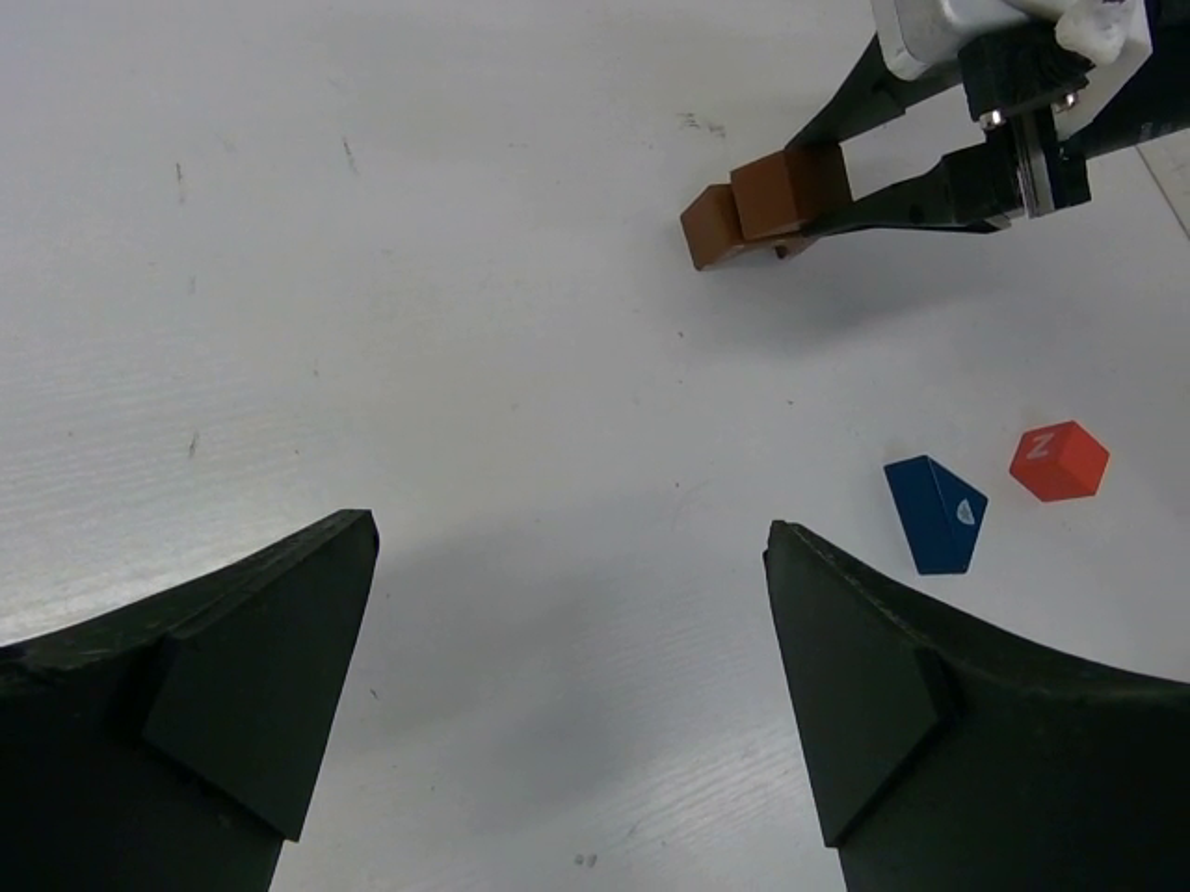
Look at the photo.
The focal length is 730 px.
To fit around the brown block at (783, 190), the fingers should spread 3.2 centimetres.
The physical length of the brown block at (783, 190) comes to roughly 4.6 centimetres.
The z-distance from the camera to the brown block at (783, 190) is 30.1 centimetres.
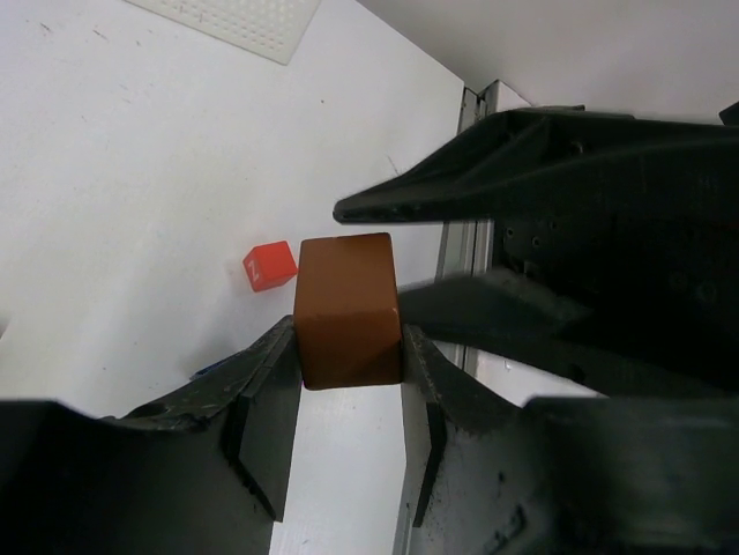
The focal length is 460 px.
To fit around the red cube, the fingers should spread 3.9 centimetres.
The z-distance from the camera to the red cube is 35.4 centimetres.
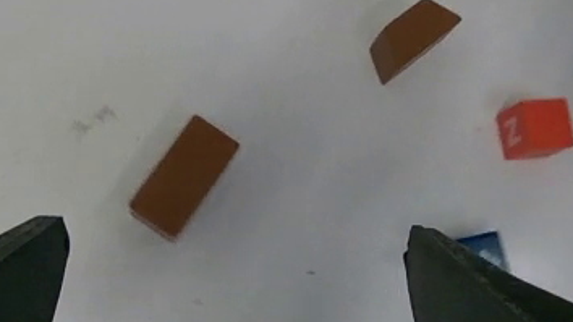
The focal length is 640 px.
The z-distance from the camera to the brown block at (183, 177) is 32.2 centimetres.
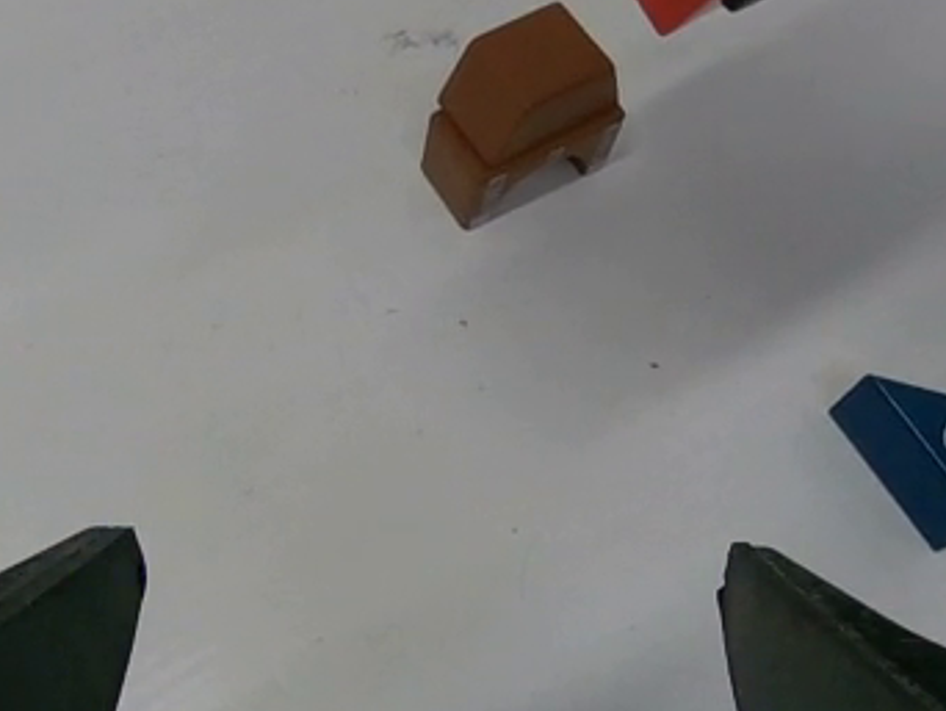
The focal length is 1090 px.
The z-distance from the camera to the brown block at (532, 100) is 32.1 centimetres.
